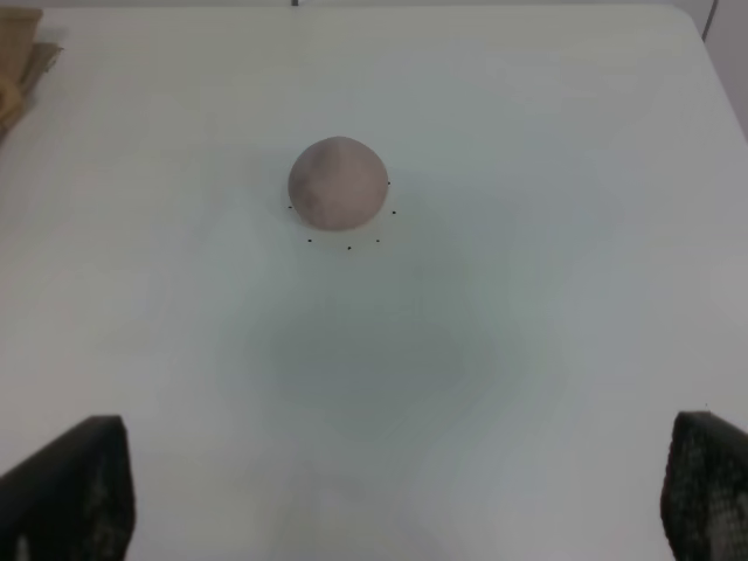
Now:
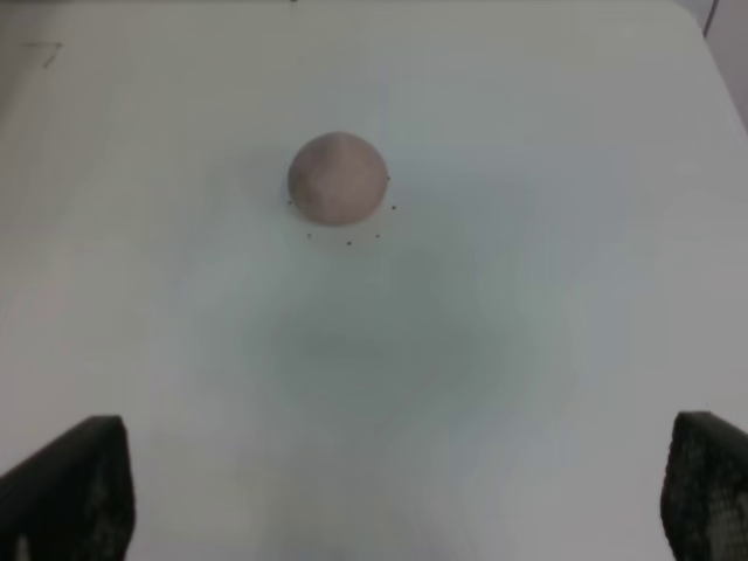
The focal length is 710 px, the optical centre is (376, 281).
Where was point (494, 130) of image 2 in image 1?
[494, 135]
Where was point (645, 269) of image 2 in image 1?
[645, 274]
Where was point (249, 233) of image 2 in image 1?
[249, 238]
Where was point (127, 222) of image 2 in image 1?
[128, 227]
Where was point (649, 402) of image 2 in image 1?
[648, 408]
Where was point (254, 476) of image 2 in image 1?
[253, 481]
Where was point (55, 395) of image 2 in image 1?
[55, 400]
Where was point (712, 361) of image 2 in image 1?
[711, 367]
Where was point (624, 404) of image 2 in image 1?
[623, 410]
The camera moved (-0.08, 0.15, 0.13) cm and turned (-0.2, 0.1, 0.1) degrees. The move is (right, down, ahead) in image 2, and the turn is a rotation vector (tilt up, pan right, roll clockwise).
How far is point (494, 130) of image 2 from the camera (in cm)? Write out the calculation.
In image 1: (494, 135)
Lens distortion: small
With the camera's turn undone = (494, 135) rotated by (0.2, -0.1, -0.1) degrees = (493, 132)
Shift in y = 132 - 130 = 2 px, too small to triangulate
Depth ≈ 57.3 cm
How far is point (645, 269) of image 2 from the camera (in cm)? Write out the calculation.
In image 1: (645, 274)
Lens distortion: small
With the camera's turn undone = (645, 274) rotated by (0.2, -0.1, -0.1) degrees = (644, 271)
Shift in y = 271 - 269 = 2 px, too small to triangulate
Depth ≈ 48.4 cm
